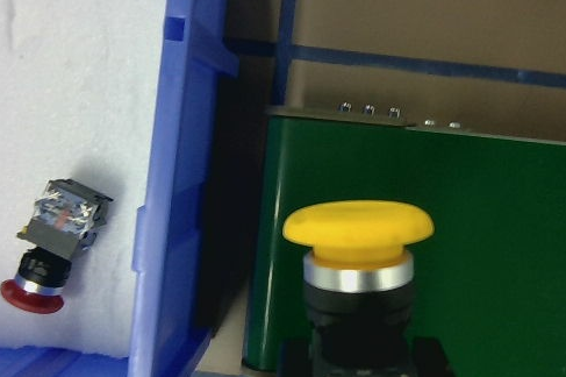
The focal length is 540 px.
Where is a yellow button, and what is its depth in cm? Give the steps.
Location: (351, 234)
Edges: (284, 235), (429, 235)
Size in pixels = 429 - 284 = 145 px
Physical size ≈ 3.9 cm
Distance = focal length × physical size / size in pixels = 540 × 3.9 / 145 = 14.5 cm
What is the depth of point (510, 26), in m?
0.369
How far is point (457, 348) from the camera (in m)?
0.310
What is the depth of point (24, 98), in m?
0.347
